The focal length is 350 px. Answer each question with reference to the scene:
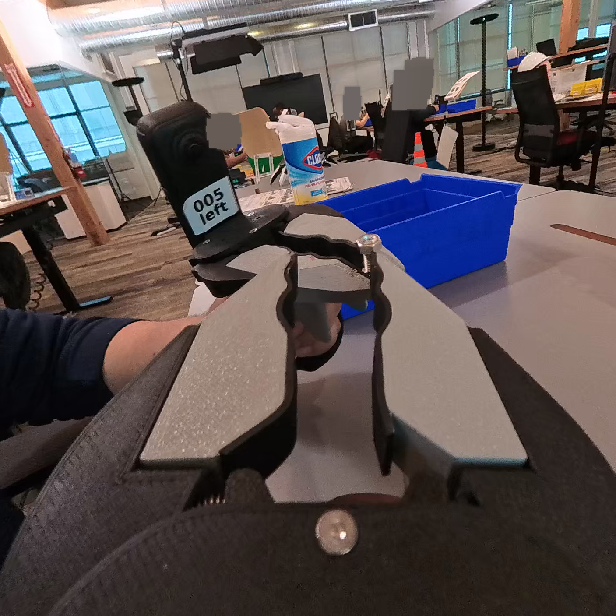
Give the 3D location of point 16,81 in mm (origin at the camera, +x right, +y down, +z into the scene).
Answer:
(-3206, -2536, 4063)

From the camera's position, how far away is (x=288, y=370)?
8.2 centimetres

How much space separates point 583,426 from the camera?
9.12 inches

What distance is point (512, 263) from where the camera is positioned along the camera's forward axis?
455 mm

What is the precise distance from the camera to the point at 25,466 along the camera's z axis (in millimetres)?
428

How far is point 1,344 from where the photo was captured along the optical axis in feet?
1.168

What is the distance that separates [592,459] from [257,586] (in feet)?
0.194

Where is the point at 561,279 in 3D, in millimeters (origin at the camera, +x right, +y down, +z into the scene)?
(302, -35, 393)

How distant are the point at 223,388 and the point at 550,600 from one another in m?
0.063

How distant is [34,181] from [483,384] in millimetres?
6014

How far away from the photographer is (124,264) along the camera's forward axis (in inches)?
152.39

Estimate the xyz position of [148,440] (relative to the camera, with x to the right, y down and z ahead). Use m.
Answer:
(-0.029, 0.024, 0.070)

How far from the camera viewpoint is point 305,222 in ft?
0.719

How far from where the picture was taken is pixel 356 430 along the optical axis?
277mm

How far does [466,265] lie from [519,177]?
416.1 cm

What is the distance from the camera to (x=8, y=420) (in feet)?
1.209
